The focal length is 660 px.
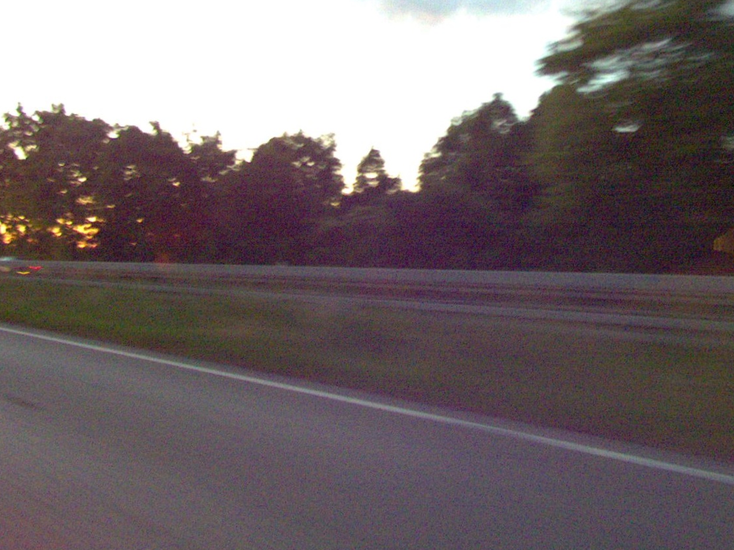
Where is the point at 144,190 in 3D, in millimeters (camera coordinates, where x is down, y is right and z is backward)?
(-4642, -12433, -36490)

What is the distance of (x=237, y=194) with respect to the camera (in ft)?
104

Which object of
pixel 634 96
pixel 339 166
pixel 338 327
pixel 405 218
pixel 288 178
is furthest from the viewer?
pixel 339 166

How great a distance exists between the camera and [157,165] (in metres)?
37.7

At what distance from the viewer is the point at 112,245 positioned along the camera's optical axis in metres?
43.4

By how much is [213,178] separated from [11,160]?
20624 mm

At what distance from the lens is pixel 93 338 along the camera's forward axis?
10700 mm

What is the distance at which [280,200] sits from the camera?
102 ft

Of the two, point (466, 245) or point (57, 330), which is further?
point (466, 245)

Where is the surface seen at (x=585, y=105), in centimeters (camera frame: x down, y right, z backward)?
(-476, 631, -1862)

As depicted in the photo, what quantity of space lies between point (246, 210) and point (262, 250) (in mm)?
2082

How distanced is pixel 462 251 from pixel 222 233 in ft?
46.1

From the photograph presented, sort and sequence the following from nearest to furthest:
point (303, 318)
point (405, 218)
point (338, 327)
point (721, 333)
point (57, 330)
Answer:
point (721, 333) → point (338, 327) → point (303, 318) → point (57, 330) → point (405, 218)

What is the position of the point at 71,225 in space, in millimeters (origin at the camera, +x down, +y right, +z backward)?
(-2999, -18227, -40506)

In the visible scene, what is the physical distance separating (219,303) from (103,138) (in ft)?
119

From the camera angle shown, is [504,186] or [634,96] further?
[504,186]

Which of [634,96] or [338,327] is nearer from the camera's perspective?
[338,327]

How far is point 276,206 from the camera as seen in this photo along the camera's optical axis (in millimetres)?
31276

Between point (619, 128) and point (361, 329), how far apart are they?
13.1 m

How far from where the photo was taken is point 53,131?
4429 centimetres

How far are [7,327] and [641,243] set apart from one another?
58.3ft

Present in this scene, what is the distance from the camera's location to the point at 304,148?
57.7m

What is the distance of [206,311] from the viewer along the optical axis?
11606 mm
